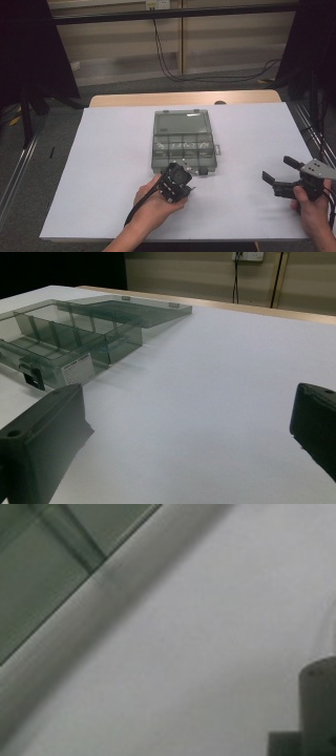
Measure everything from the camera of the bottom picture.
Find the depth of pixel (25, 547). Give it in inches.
~4.3 inches
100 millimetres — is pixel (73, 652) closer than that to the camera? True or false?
False
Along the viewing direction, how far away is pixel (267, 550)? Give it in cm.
~13.0 centimetres
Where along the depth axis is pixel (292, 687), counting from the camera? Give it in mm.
~119 millimetres
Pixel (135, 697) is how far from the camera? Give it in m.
~0.126 metres
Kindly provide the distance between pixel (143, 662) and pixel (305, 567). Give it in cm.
~4.4 centimetres
